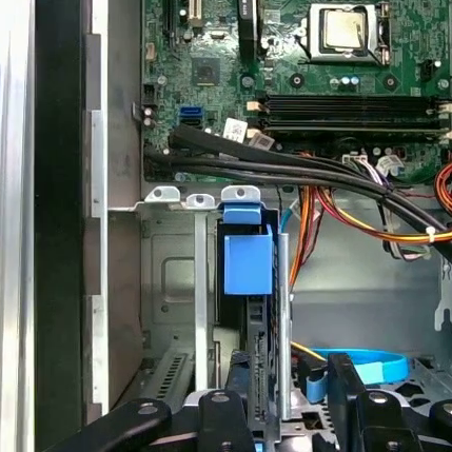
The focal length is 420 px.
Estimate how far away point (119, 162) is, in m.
0.26
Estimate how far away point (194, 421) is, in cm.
10.2
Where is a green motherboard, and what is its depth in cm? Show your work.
Pixel: (195, 66)
Edge pixels: (142, 49), (449, 49)
Size in the image = 449 - 142 = 307 px
Physical size ≈ 24.6 cm
Distance = focal length × physical size / size in the image = 420 × 24.6 / 307 = 33.7 cm
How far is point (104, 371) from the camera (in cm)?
17.2
